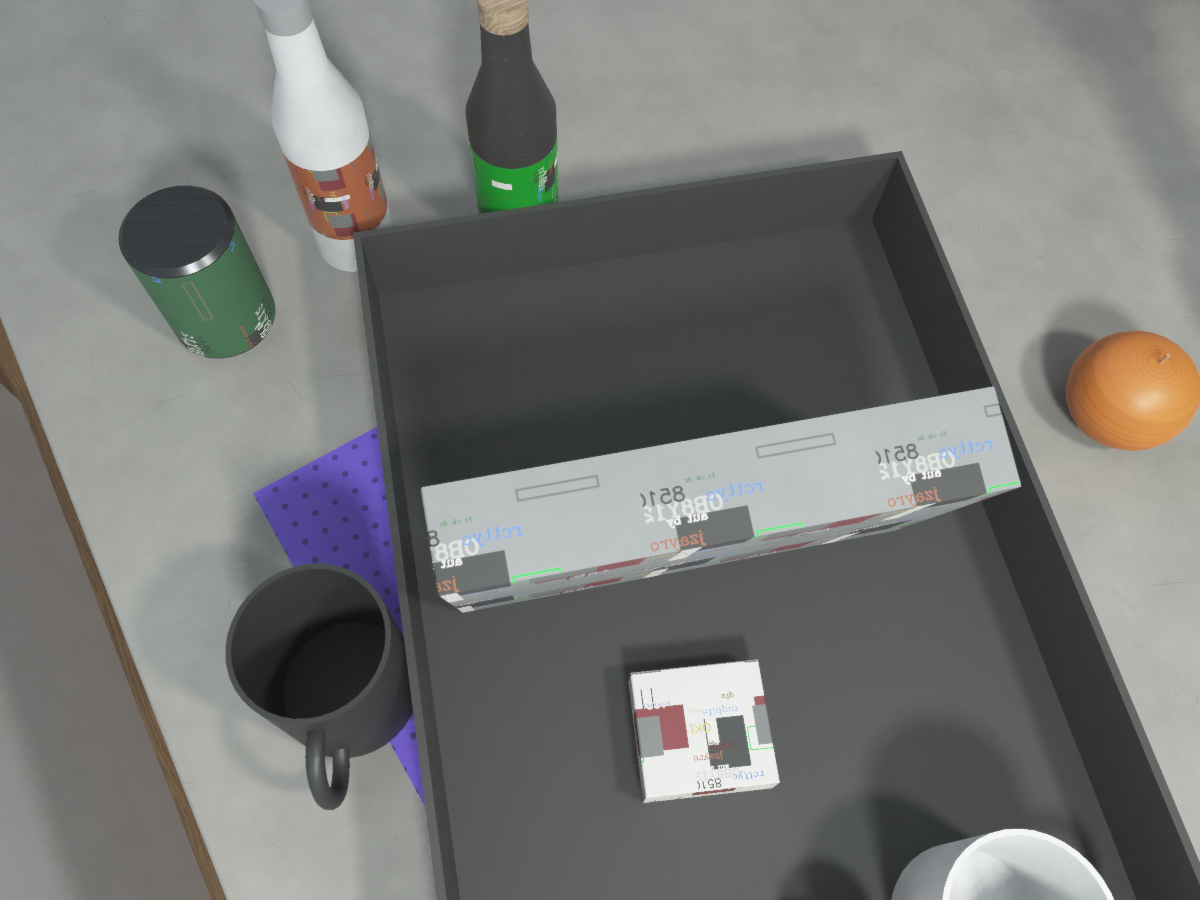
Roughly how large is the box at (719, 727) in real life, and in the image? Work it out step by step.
Actual size: about 8.1 cm
Edges: (635, 738), (768, 722)
Apparent size = sqrt((768 - 635)^2 + (738 - 722)^2) = 134 px
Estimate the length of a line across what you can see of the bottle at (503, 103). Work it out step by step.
Actual size: about 5.6 cm
Edges: (465, 108), (552, 97)
Apparent size = sqrt((552 - 465)^2 + (108 - 97)^2) = 88 px
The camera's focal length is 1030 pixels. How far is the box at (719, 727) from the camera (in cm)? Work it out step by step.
Depth = focal length * actual size / apparent size = 1030 * 8.1 / 134 = 62.3 cm
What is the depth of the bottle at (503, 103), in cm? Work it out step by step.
Depth = focal length * actual size / apparent size = 1030 * 5.6 / 88 = 65.5 cm
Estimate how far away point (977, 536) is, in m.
0.701
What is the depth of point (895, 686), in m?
0.656
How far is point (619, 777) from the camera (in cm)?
62.8
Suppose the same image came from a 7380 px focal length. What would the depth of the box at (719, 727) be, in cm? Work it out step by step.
Depth = focal length * actual size / apparent size = 7380 * 8.1 / 134 = 446.1 cm
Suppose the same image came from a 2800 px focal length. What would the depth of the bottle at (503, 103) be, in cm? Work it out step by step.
Depth = focal length * actual size / apparent size = 2800 * 5.6 / 88 = 178.2 cm
